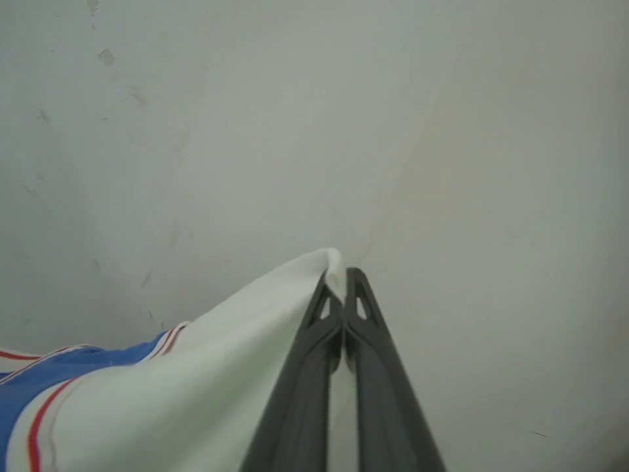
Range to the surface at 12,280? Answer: 42.2 centimetres from the camera.
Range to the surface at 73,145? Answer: 35.9 centimetres from the camera.
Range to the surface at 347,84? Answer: 33.3 centimetres from the camera.
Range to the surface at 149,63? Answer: 33.0 centimetres from the camera.
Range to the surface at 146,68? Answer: 33.1 centimetres from the camera.
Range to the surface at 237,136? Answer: 35.0 centimetres from the camera.
